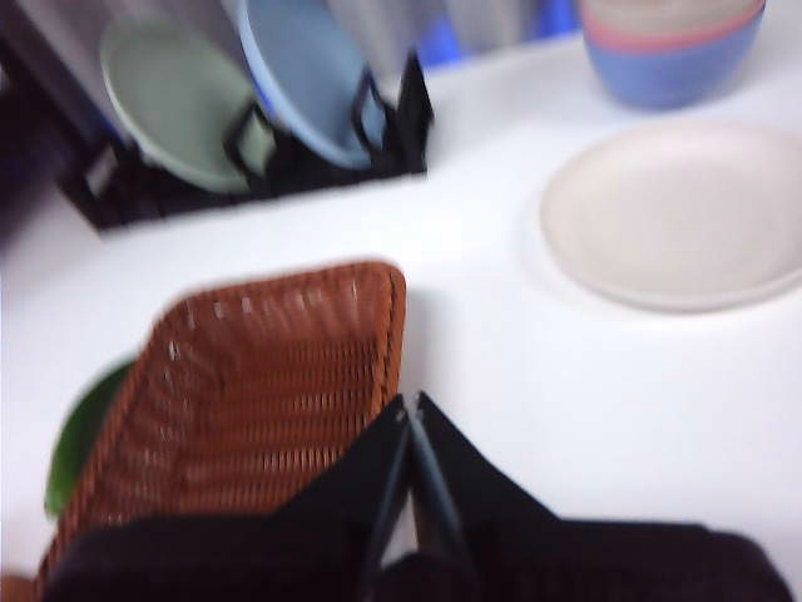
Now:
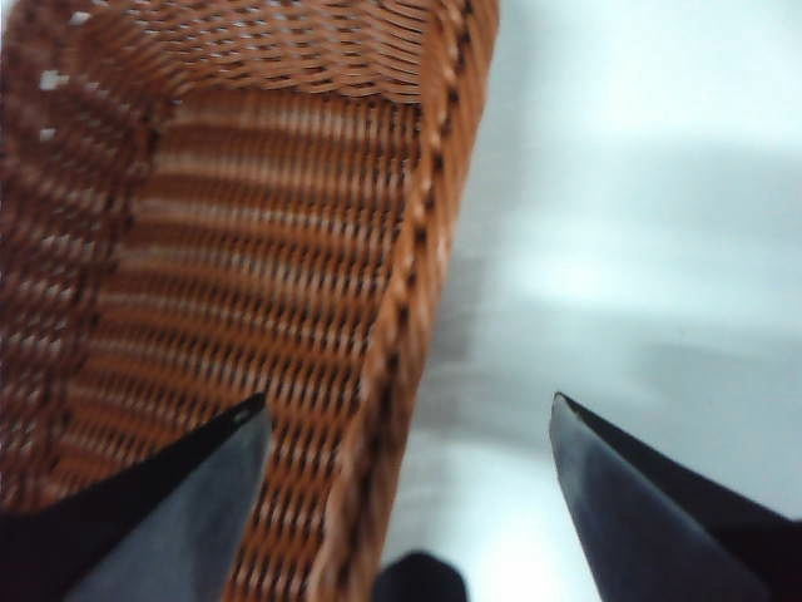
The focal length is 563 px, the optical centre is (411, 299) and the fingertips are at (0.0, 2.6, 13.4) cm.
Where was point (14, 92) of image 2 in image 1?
[158, 358]
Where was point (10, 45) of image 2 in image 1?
[158, 336]
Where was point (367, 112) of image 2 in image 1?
[348, 345]
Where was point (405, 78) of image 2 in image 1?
[366, 328]
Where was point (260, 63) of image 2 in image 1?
[289, 333]
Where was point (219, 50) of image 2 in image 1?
[266, 331]
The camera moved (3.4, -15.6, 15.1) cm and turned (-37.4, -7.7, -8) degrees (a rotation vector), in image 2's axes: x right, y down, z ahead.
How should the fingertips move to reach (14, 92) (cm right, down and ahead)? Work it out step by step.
Match in image 1: (158, 358)
Lens distortion: small
With the camera's turn undone = (158, 358) rotated by (37.4, 7.7, 8) degrees = (232, -75)
Parallax in x = 232 − 14 = 218 px
Pixels from centre = 232 − 411 = -179 px
Depth = (focal length × move right − pixels from centre × move ahead) / parallax = (563 × 3.4 − (-179) × 15.1) / 218 = (1914.2 − (-2702.9)) / 218 = 4617.1 / 218 = 21.2 cm
Right of the camera = (x − centre x) × depth / focal length = (14 − 411) × 21.2 / 563 = -14.9 cm
Down from the camera = (y − centre y) × depth / focal length = (92 − 299) × 21.2 / 563 = -7.8 cm
Offset = (right, down, depth) − fingertips = (-14.9, -7.8, 21.2) − (0.0, 2.6, 13.4) = (-14.9, -10.4, 7.8) cm
Between the fingers? no
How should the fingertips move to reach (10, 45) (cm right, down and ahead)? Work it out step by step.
Match in image 1: (158, 336)
Lens distortion: small
With the camera's turn undone = (158, 336) rotated by (37.4, 7.7, 8) degrees = (229, -105)
Parallax in x = 229 − 10 = 219 px
Pixels from centre = 229 − 411 = -182 px
Depth = (focal length × move right − pixels from centre × move ahead) / parallax = (563 × 3.4 − (-182) × 15.1) / 219 = (1914.2 − (-2748.2)) / 219 = 4662.4 / 219 = 21.3 cm
Right of the camera = (x − centre x) × depth / focal length = (10 − 411) × 21.3 / 563 = -15.2 cm
Down from the camera = (y − centre y) × depth / focal length = (45 − 299) × 21.3 / 563 = -9.6 cm
Offset = (right, down, depth) − fingertips = (-15.2, -9.6, 21.3) − (0.0, 2.6, 13.4) = (-15.2, -12.2, 7.9) cm
Between the fingers? no
